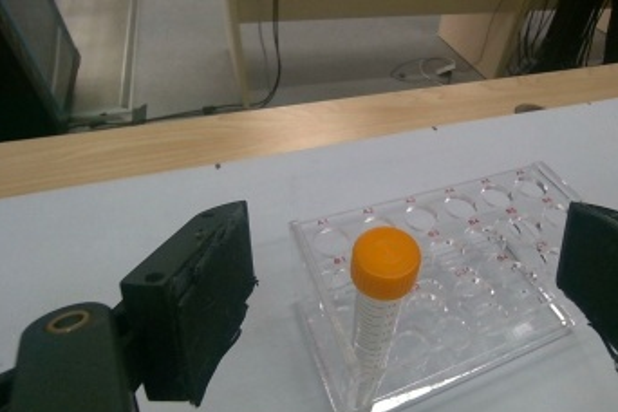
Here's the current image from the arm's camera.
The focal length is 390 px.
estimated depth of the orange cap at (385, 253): 12 cm
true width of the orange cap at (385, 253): 2 cm
